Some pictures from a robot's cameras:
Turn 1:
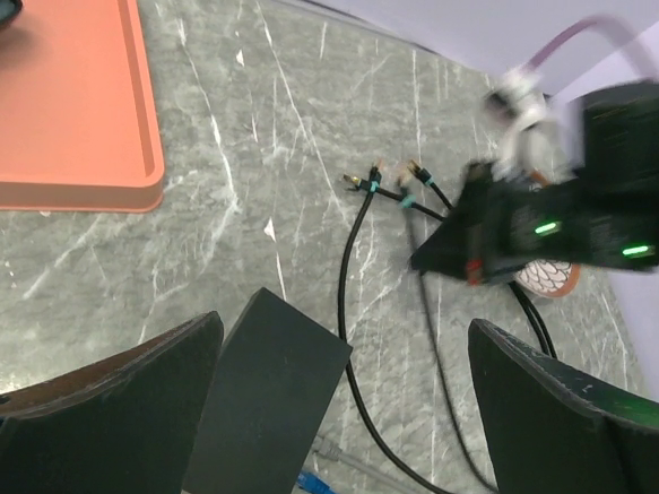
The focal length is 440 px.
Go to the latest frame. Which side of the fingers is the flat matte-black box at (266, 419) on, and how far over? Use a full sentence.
The side-to-side move that centers the gripper on the flat matte-black box at (266, 419) is 6.7 cm to the left.
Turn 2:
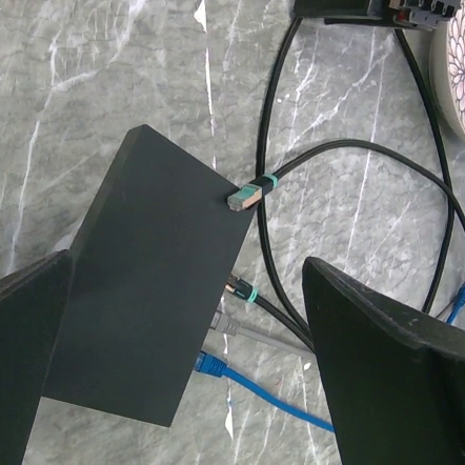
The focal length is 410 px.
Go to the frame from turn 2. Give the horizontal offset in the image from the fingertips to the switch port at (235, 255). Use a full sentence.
The left/right gap between the gripper fingers and the switch port at (235, 255) measures 2.7 cm to the right.
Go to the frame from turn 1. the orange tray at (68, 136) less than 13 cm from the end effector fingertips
No
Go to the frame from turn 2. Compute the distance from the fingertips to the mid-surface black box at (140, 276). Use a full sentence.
Distance from the claw tips to the mid-surface black box at (140, 276) is estimated at 9.8 cm.
